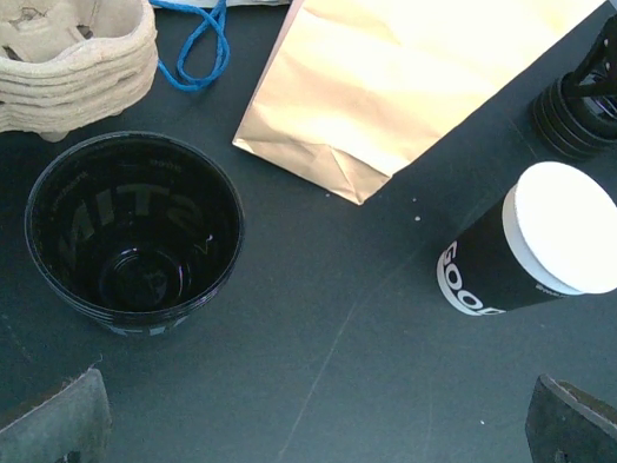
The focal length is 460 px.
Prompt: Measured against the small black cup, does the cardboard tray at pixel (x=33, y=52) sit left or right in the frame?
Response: left

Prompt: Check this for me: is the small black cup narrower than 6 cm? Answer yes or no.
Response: no

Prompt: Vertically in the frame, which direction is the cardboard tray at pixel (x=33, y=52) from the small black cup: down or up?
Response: up

